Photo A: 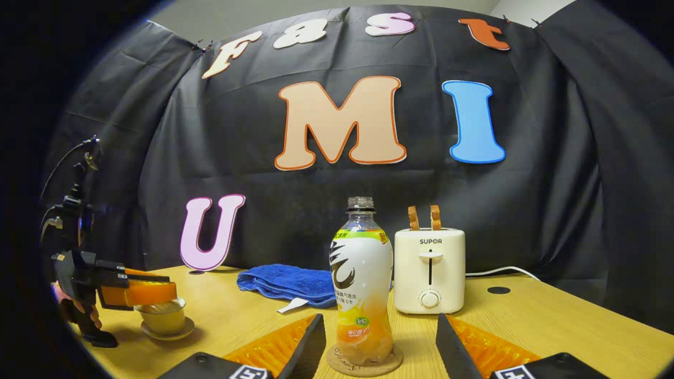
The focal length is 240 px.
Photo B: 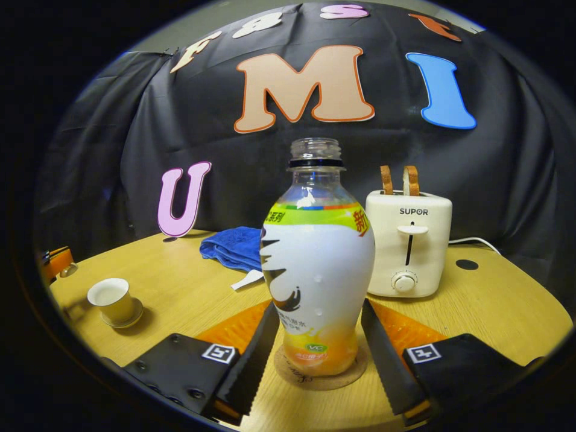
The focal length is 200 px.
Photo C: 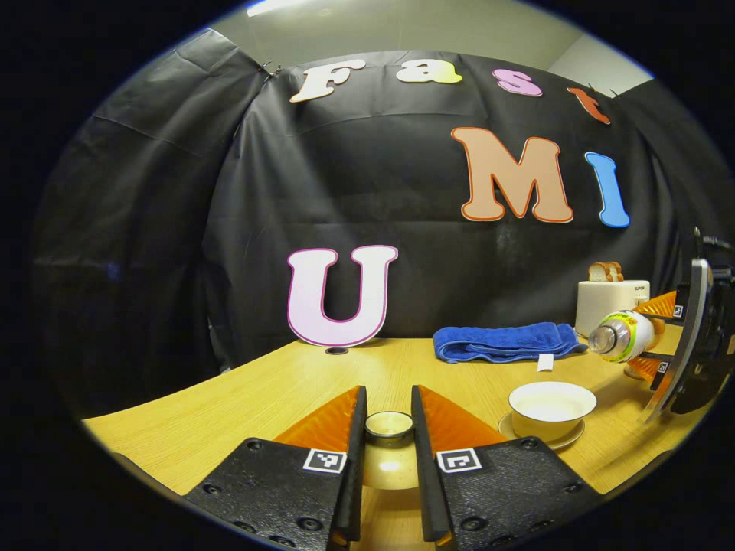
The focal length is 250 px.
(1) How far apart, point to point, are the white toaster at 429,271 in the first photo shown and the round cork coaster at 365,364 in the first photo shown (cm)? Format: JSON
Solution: {"value_cm": 20.8}
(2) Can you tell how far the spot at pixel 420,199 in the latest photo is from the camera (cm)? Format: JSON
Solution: {"value_cm": 63.6}
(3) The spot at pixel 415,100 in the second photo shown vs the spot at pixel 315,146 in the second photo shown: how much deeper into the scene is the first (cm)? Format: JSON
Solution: {"value_cm": 27.6}
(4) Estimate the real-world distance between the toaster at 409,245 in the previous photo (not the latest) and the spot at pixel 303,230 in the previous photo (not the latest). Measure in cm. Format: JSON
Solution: {"value_cm": 19.7}
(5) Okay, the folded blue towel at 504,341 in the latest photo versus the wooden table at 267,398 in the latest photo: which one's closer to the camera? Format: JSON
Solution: {"value": "wooden table"}
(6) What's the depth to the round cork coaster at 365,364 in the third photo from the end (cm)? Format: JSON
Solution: {"value_cm": 18.6}
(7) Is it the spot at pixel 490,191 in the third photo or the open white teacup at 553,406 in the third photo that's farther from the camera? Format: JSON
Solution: {"value": "spot at pixel 490,191 in the third photo"}
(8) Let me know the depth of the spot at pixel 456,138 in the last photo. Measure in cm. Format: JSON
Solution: {"value_cm": 54.9}
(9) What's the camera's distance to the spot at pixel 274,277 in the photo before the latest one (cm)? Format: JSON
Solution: {"value_cm": 9.2}
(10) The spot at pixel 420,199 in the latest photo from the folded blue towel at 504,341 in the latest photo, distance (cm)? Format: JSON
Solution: {"value_cm": 46.9}
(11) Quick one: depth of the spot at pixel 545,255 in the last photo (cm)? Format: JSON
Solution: {"value_cm": 56.0}
